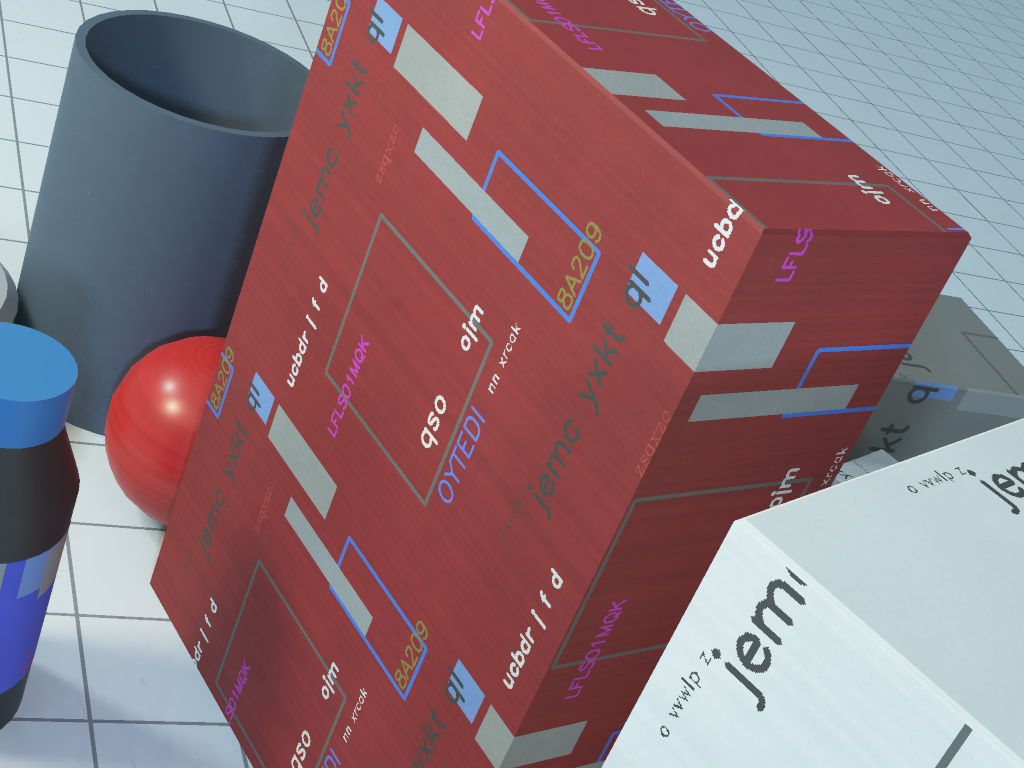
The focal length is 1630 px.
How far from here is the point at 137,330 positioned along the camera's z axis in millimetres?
496

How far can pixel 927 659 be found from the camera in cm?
18.8

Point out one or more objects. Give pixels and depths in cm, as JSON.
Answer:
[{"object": "mug", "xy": [152, 191], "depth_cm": 47.1}]

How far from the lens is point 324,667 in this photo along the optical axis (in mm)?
392

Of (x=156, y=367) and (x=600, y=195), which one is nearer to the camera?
(x=600, y=195)

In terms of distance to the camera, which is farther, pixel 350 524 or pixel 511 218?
pixel 350 524

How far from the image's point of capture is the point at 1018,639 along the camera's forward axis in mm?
199

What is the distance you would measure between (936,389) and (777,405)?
308mm

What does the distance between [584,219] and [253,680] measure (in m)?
0.174

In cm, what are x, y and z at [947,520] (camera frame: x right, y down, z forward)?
(5.8, 1.8, 21.7)

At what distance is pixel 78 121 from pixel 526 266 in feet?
0.675

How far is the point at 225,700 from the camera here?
0.433 meters

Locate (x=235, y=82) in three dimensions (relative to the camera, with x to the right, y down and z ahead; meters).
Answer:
(-0.091, -0.099, 0.533)

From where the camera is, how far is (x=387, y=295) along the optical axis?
363 mm

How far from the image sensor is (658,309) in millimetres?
294

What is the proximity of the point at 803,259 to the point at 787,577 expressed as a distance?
0.332 feet

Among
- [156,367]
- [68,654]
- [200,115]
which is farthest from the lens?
[200,115]

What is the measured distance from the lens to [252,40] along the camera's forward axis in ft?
1.724
